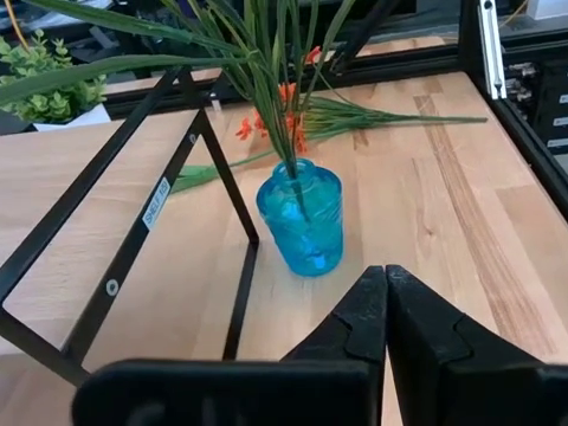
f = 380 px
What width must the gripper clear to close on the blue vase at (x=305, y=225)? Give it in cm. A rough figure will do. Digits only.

6

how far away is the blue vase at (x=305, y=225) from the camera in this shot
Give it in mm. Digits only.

304

